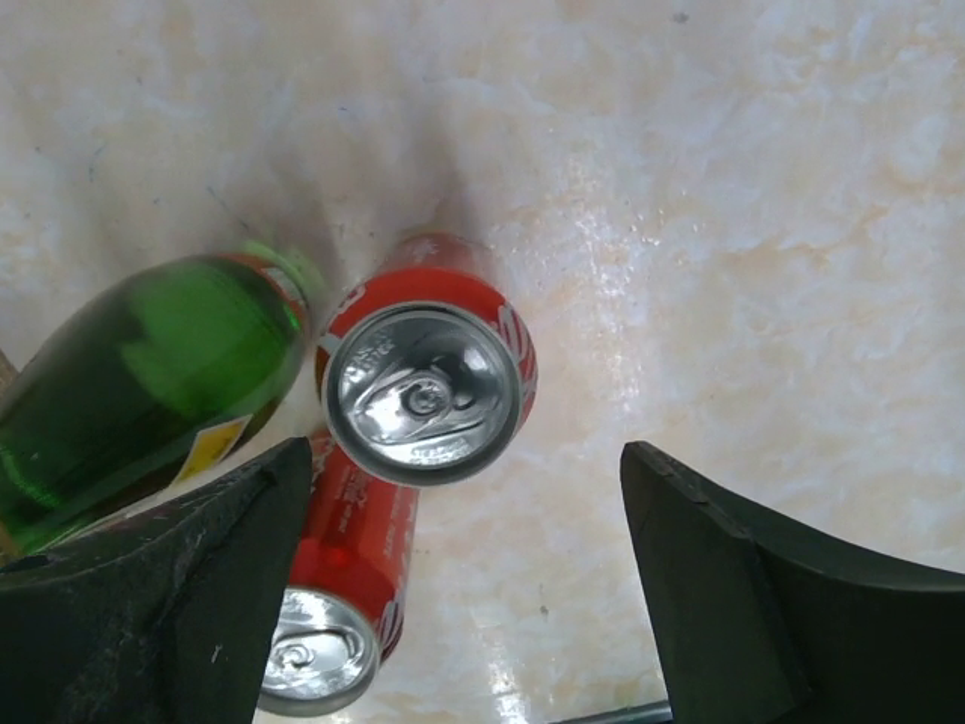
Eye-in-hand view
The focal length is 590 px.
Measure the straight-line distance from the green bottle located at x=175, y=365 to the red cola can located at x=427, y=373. 71 mm
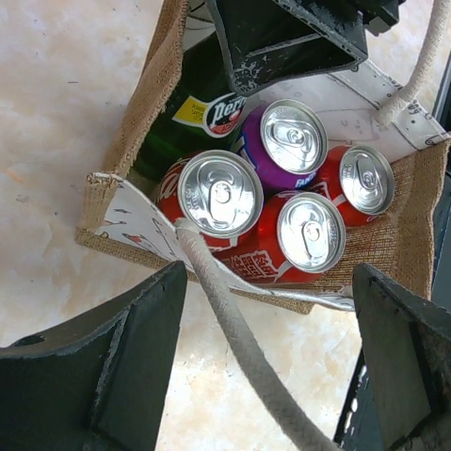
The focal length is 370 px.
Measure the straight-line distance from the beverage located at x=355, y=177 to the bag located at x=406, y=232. 52 mm
